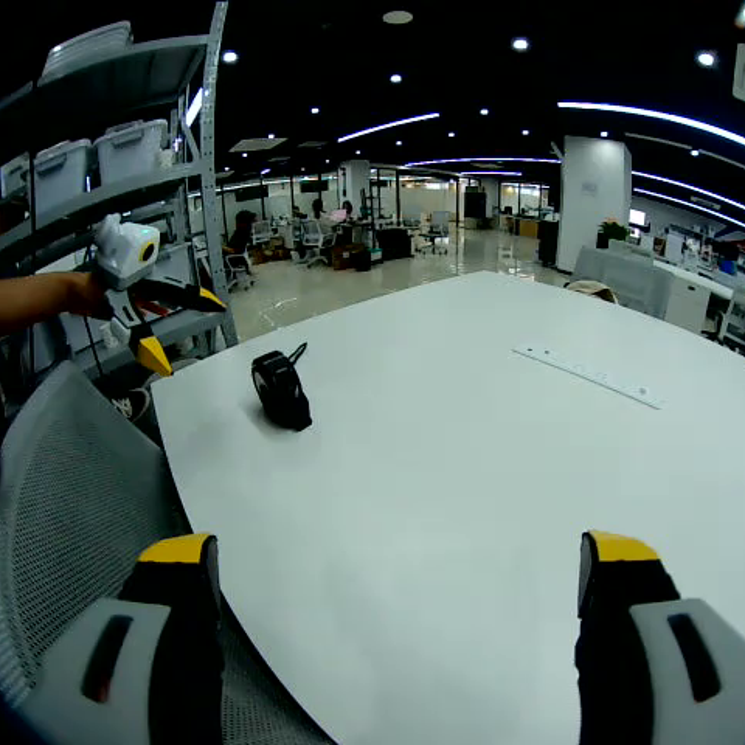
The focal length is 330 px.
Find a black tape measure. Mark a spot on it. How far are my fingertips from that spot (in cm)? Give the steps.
Where the fingertips would meet: pixel (411, 534), depth ≈ 12.5 cm
Black tape measure: pixel (273, 371), depth ≈ 38.4 cm
Forward = object depth − fingertip depth = 38.4 − 12.5 = 25.9 cm
Right of the fingertips ≈ -16.1 cm
Down from the fingertips ≈ -7.8 cm
Total distance = √(forward² + right² + down²) = √(25.9² + (-16.1)² + (-7.8)²) = 31.5 cm
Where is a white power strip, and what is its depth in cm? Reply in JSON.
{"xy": [641, 395], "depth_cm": 45.3}
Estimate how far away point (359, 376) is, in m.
0.522
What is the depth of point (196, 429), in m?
0.407
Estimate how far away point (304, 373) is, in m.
0.538
